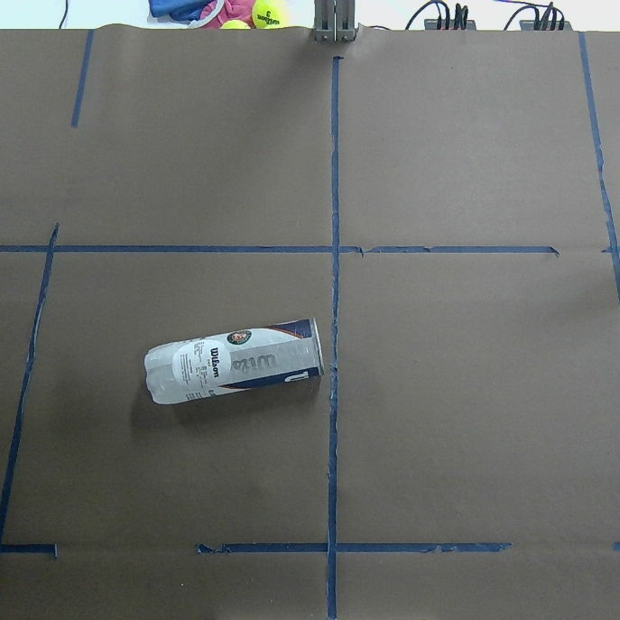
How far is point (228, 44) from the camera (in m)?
1.03
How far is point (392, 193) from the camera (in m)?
0.93
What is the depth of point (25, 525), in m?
0.76
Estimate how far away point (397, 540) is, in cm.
75.9
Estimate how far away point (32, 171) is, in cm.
93.7
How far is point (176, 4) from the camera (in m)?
1.17
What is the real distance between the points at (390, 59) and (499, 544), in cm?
75.2
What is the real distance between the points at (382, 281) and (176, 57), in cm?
51.2
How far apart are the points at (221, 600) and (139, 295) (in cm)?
40.9
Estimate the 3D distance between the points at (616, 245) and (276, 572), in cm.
63.6
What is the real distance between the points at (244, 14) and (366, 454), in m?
0.83
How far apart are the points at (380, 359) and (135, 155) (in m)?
0.48
